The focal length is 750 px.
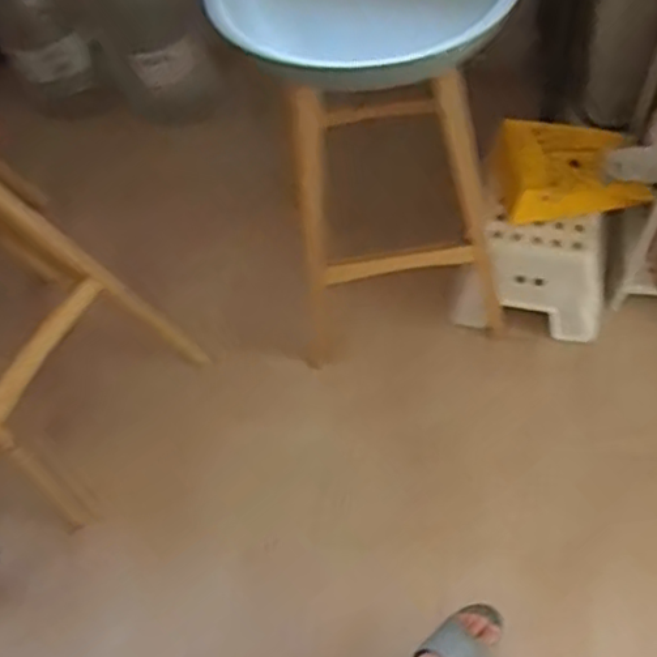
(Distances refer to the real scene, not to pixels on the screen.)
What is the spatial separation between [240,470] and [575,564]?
0.800 m

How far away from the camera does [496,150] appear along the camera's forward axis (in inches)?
62.79

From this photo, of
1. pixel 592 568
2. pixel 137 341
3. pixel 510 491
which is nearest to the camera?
pixel 592 568

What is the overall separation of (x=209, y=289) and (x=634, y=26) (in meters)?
1.106

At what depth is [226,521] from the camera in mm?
1744

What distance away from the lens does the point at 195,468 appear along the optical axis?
5.850ft

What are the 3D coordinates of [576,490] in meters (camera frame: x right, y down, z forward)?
(0.556, 0.361, 1.593)

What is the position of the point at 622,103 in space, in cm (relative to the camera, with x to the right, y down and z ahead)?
(68.7, -51.0, 178.9)

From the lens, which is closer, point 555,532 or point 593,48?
point 555,532

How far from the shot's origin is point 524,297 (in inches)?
66.09

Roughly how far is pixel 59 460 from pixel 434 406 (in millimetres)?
857

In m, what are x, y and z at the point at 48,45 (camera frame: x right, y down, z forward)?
(-0.686, -0.687, 2.198)

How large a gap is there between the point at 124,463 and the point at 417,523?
685 millimetres

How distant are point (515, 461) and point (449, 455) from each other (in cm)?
15.3

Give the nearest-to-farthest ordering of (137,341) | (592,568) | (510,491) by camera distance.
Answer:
(592,568) → (510,491) → (137,341)

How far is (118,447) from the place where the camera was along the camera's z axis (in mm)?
1782

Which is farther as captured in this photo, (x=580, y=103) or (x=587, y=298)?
(x=580, y=103)

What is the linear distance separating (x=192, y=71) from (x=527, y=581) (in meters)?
1.510

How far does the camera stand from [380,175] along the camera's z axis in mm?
1770

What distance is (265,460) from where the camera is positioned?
1.783 meters

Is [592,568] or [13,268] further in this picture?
[13,268]

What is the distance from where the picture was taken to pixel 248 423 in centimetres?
180.5

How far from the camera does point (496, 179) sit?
160.6cm
